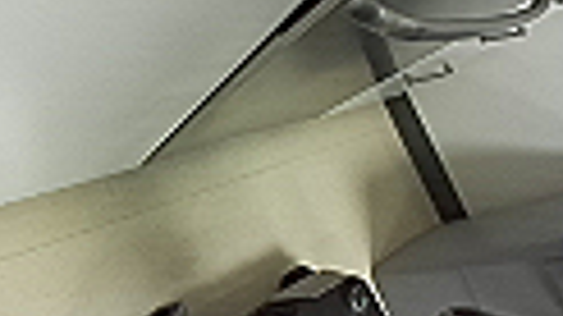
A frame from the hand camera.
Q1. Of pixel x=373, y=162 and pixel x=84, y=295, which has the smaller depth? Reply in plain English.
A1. Checking pixel x=373, y=162 against pixel x=84, y=295, the one with less depth is pixel x=84, y=295.

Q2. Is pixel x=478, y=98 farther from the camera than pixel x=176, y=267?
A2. yes

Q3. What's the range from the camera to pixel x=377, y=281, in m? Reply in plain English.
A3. The camera sees pixel x=377, y=281 at a depth of 1.38 m.

